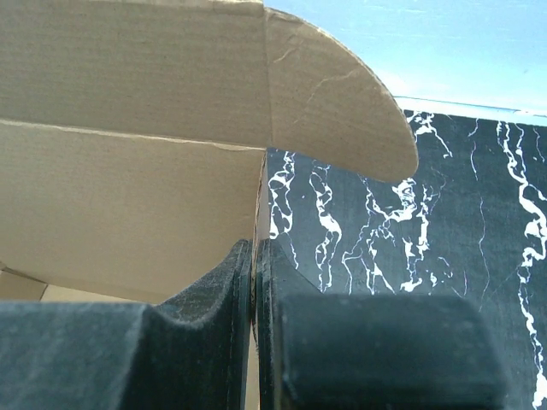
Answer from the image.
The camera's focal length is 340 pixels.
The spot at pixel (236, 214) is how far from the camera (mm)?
159

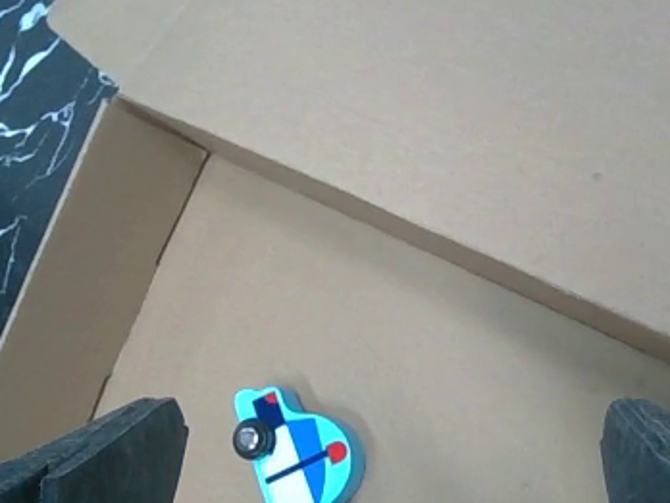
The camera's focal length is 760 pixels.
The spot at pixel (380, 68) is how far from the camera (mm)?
273

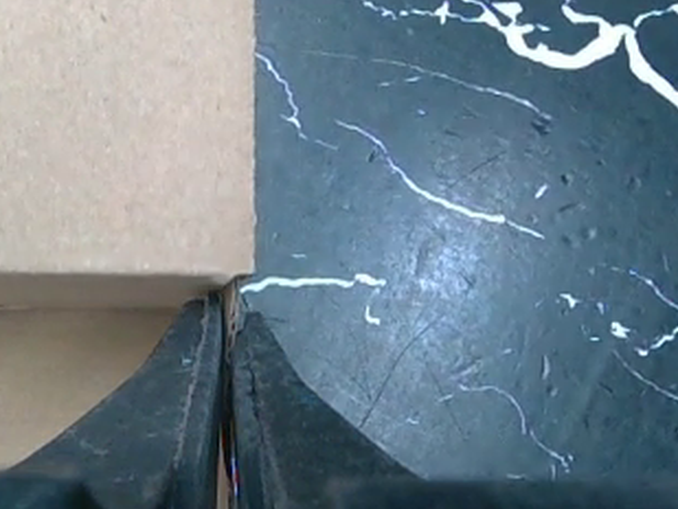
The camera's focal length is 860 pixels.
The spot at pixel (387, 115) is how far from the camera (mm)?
198

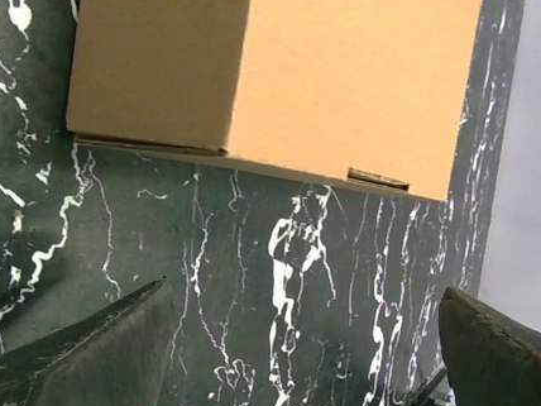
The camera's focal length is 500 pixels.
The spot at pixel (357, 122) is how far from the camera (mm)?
164

